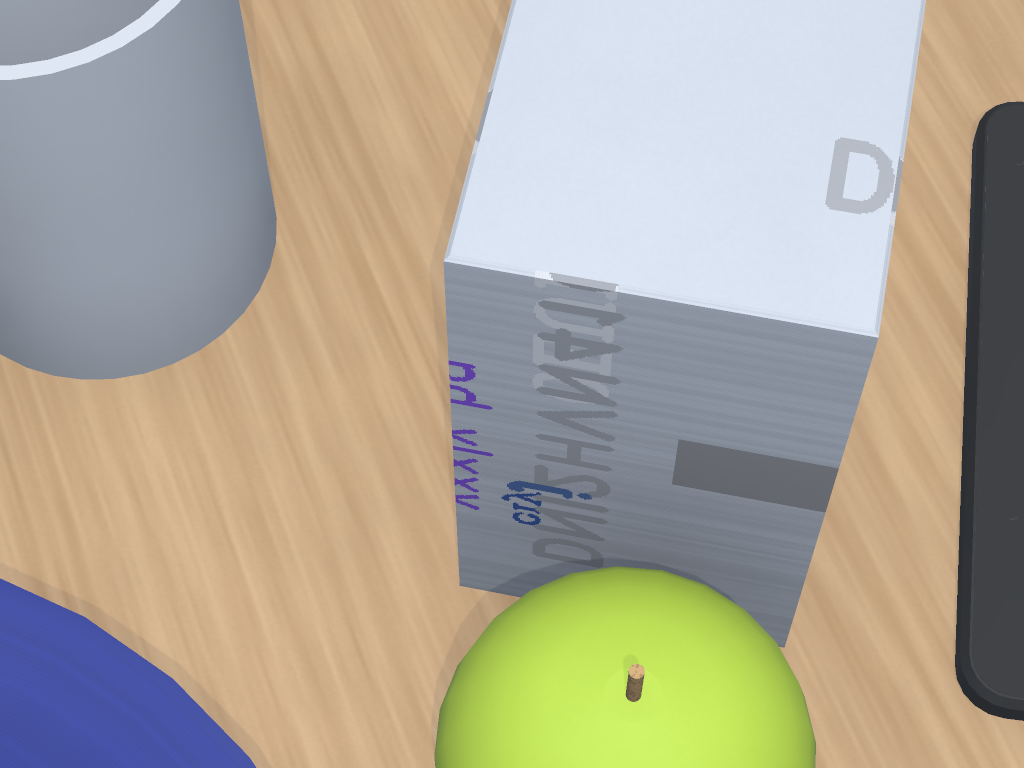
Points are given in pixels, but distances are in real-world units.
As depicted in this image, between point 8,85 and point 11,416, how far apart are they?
0.10 metres

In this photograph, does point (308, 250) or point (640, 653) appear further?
point (308, 250)

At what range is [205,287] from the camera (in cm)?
42.1

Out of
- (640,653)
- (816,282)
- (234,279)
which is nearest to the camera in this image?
(816,282)

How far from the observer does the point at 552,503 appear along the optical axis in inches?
14.58

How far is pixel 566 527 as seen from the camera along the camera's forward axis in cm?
37.8

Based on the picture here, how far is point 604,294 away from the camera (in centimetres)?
30.7

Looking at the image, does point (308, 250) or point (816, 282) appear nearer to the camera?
point (816, 282)

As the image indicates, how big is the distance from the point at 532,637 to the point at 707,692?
1.20 inches

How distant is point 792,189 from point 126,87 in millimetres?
118

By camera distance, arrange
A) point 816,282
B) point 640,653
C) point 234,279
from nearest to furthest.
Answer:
point 816,282 → point 640,653 → point 234,279

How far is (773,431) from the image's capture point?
332 millimetres

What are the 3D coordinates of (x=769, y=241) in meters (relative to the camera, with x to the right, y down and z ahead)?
(0.038, -0.021, 0.309)

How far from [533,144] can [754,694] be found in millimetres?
97

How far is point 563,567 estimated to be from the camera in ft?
1.29

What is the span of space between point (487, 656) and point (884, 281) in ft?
0.31

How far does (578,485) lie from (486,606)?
5.6 centimetres

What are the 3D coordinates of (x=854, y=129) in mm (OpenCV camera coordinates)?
(52, -39, 318)

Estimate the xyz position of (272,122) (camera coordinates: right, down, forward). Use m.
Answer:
(-0.053, -0.058, 0.466)

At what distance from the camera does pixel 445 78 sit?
1.547 feet

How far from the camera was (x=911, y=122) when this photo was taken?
466mm

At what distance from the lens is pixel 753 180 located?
31.4 cm
